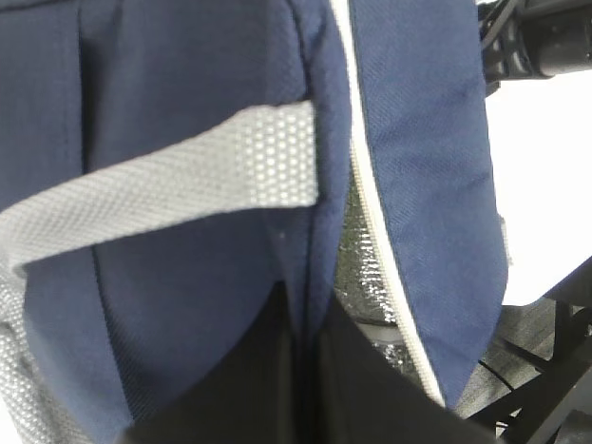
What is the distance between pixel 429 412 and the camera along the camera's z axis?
2.59 inches

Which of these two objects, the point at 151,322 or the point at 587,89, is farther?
the point at 587,89

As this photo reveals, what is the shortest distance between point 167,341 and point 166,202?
0.04m

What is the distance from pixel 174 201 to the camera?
0.11 m

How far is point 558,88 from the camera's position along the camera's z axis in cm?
43.5

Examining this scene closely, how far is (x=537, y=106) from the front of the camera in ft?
1.40

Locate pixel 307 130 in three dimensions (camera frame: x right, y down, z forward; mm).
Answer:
(3, -20, 102)

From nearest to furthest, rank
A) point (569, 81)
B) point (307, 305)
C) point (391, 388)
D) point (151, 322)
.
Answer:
point (391, 388) < point (307, 305) < point (151, 322) < point (569, 81)

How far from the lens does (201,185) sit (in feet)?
0.36

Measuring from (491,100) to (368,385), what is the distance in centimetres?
38.6

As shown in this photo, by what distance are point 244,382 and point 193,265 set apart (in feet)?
0.20

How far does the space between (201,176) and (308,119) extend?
2.9 cm

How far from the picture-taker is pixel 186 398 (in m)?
0.07

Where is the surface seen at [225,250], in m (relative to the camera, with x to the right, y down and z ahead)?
(-0.019, 0.008, 0.126)

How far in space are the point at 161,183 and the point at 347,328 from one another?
0.186 feet

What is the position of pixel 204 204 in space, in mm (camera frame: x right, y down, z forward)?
(-22, -4, 111)

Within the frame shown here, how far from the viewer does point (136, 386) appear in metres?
0.14

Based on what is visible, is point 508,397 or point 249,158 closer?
point 249,158

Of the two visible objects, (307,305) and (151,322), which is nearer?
(307,305)

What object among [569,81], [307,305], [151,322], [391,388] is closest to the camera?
[391,388]

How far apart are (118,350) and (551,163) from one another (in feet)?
1.43

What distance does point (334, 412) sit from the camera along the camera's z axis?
0.219ft

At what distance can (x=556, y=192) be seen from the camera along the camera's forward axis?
1.494 ft
